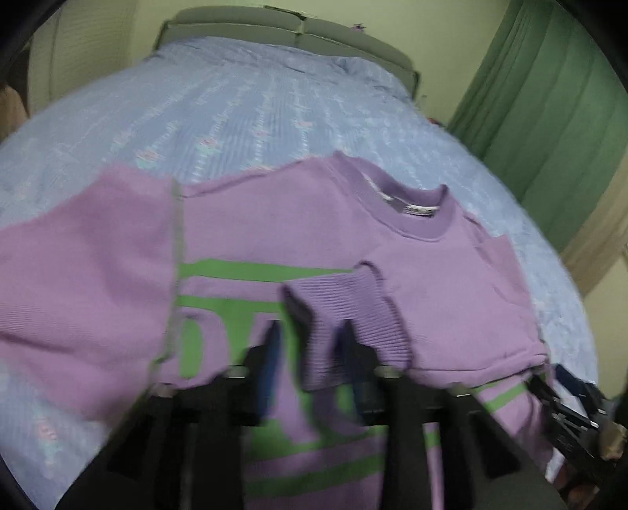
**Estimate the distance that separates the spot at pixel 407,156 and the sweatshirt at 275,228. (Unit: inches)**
About 11.3 inches.

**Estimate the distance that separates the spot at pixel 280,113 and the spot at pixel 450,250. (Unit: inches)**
About 10.4 inches.

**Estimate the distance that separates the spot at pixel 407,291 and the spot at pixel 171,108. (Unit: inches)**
About 13.1 inches.

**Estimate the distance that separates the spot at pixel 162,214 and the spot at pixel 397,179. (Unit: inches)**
About 9.3 inches.

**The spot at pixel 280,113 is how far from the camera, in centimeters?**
Roughly 27.4 centimeters.

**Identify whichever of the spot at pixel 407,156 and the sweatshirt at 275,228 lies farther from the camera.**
I'd go with the spot at pixel 407,156.

